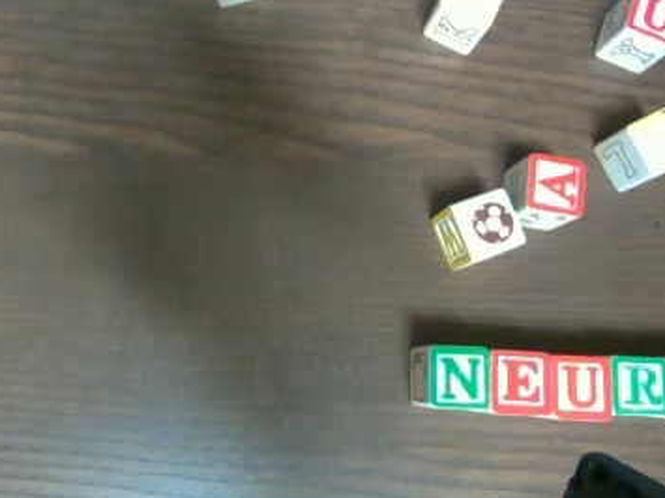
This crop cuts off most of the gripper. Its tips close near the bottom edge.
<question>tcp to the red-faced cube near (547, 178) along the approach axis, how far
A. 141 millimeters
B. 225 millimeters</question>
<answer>B. 225 millimeters</answer>
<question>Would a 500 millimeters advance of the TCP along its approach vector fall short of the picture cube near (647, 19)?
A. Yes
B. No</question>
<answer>B. No</answer>
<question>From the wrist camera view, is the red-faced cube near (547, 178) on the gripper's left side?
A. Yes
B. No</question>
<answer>B. No</answer>
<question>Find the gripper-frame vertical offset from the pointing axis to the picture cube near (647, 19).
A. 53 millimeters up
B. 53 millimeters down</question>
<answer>A. 53 millimeters up</answer>
